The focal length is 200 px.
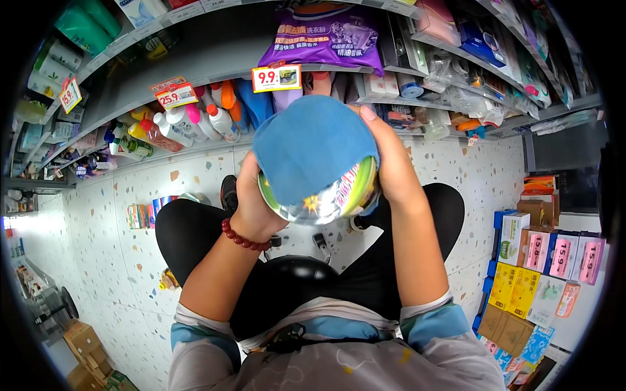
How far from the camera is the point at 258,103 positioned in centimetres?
52.4

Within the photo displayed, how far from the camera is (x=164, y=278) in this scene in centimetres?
60.0

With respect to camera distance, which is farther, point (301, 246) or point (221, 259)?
point (301, 246)

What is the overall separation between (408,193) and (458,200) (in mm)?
250

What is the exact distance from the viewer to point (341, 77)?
2.278 ft

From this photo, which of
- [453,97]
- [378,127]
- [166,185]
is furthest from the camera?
[166,185]

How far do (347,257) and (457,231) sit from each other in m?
0.555

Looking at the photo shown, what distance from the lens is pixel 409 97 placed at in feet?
1.727

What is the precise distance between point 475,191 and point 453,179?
0.243m

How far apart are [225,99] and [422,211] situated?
1.677 ft

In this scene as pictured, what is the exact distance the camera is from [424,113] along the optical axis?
694 millimetres

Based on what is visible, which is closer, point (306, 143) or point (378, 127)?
point (378, 127)

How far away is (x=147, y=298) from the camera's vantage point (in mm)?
666

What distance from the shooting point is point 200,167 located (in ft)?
2.500

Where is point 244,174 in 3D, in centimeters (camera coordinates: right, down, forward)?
(-7.4, -2.2, 21.9)

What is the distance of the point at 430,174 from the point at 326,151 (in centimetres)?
92.1

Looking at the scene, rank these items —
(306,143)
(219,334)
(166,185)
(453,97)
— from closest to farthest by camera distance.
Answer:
(306,143)
(219,334)
(453,97)
(166,185)

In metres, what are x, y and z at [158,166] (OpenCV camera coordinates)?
(-0.693, -0.125, 0.723)

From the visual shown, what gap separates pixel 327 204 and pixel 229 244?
0.147 m

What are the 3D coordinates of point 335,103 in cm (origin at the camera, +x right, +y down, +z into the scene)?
(2.6, -9.1, 18.9)

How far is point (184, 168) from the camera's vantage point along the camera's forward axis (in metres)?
0.744

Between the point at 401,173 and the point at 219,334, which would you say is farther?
the point at 219,334

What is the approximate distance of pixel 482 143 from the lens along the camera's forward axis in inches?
36.70
